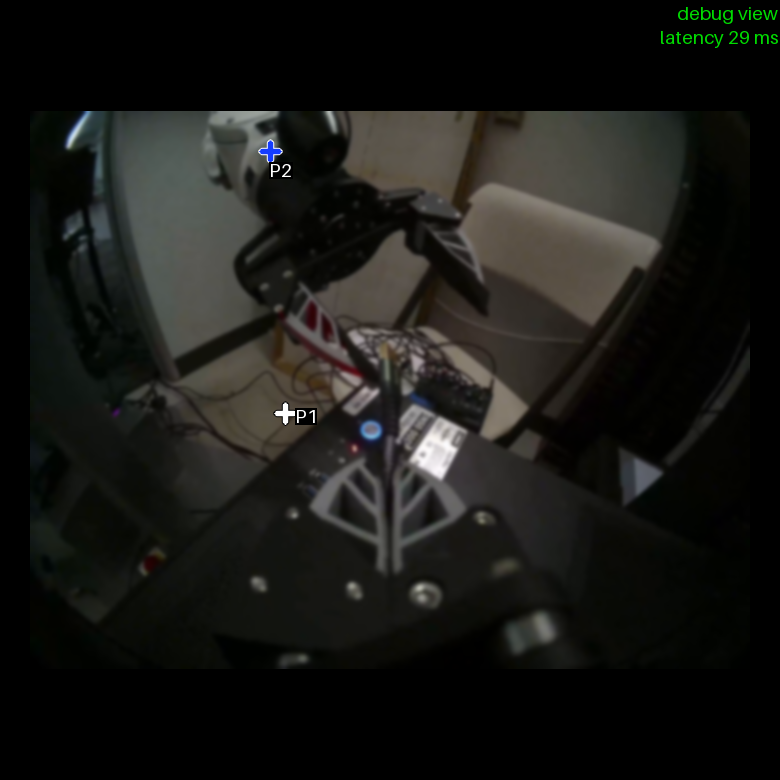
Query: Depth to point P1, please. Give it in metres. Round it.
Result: The depth of point P1 is 1.11 m.
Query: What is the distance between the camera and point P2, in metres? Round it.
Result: Seen from the camera, point P2 lies at a depth of 0.17 m.
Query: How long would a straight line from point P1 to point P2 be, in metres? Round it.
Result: The straight-line distance between point P1 and point P2 is 1.04 m.
